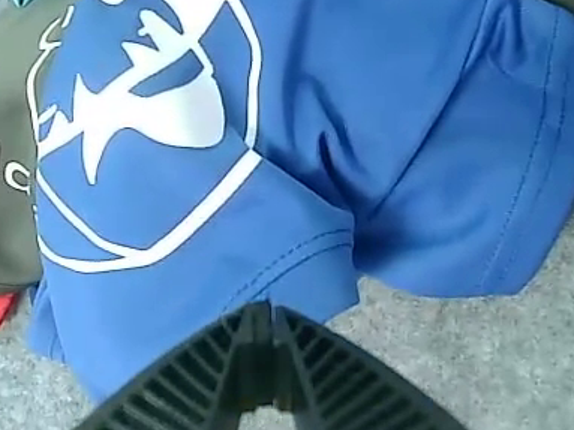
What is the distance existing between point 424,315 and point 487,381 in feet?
0.111

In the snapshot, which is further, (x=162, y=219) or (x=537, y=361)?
(x=537, y=361)

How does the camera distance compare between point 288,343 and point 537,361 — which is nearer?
point 288,343

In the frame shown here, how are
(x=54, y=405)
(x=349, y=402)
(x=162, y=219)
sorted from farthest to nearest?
(x=54, y=405) → (x=162, y=219) → (x=349, y=402)

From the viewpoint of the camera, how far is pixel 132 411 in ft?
0.330

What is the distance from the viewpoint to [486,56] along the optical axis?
227 millimetres

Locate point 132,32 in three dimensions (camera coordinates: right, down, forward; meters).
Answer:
(-0.051, -0.060, 0.224)

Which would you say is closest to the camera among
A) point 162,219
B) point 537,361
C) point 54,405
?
point 162,219

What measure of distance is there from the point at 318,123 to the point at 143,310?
84mm

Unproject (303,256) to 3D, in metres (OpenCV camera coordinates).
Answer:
(0.005, 0.013, 0.210)

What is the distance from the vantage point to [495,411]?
0.846 feet

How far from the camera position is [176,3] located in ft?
0.756

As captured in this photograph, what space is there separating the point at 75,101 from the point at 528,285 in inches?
6.86

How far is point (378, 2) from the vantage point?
22.7 centimetres

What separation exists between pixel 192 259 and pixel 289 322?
3.63 inches

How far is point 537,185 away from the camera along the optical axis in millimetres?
228

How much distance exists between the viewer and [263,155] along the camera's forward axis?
9.00 inches

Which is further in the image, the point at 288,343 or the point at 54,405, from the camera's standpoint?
the point at 54,405

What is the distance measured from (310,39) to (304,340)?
0.137m

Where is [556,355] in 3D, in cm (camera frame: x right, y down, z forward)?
(10.0, 5.2, 24.9)

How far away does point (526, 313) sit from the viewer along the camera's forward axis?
252 mm

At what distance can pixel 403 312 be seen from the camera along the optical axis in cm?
26.9
